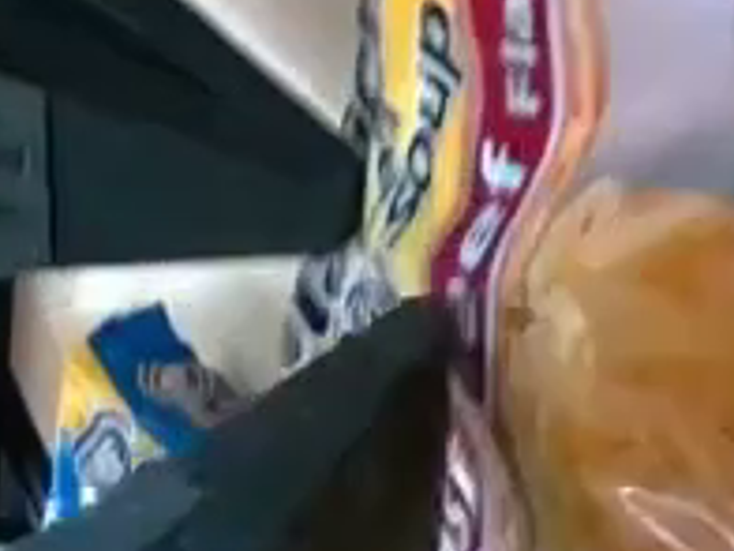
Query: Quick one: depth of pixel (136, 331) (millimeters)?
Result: Its depth is about 261 millimeters.
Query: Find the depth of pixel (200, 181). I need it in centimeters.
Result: Approximately 16 centimeters.
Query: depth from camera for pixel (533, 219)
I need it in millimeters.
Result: That's 100 millimeters.
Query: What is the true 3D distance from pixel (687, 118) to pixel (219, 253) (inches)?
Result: 3 inches or so.
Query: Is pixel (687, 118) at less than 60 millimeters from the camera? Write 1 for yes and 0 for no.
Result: 0
